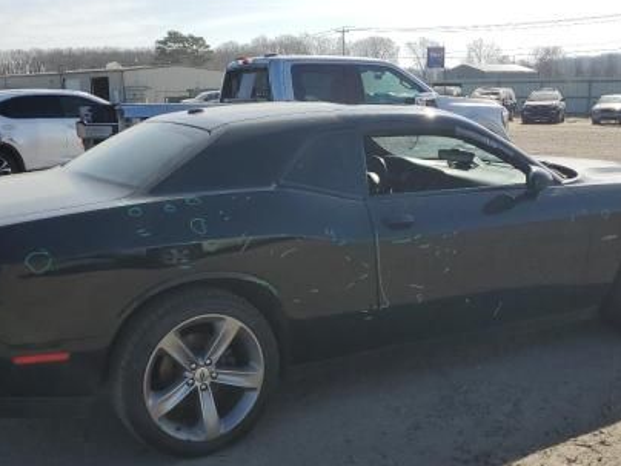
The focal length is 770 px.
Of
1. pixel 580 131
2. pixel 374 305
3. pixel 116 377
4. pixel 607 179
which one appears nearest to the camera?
pixel 116 377

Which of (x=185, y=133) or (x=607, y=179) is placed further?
(x=607, y=179)

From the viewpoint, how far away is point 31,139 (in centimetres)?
1173

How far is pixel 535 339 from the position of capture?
5.02m

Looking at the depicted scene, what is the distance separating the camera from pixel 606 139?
25.4 meters

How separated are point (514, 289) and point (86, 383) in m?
2.42

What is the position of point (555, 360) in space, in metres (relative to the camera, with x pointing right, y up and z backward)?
(1.46, -0.76, -4.64)

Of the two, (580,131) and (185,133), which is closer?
(185,133)

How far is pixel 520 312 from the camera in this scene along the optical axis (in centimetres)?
446

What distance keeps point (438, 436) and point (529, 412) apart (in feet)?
1.85

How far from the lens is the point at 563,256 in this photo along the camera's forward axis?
14.9 ft

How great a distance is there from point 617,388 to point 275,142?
7.55ft

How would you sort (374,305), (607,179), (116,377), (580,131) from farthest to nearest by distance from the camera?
1. (580,131)
2. (607,179)
3. (374,305)
4. (116,377)

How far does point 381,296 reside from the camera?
3.93 m

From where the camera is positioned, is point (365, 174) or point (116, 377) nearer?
point (116, 377)

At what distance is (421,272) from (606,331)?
181 cm

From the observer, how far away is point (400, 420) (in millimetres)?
3873

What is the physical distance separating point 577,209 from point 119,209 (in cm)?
270

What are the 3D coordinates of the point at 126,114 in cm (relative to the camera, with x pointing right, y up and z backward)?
(-242, 156, -1018)

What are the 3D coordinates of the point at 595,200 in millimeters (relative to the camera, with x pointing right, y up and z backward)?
(1698, 190, -4688)

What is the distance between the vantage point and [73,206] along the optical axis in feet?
11.1

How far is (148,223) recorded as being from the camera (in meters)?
3.35

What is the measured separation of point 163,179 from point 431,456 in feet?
5.85
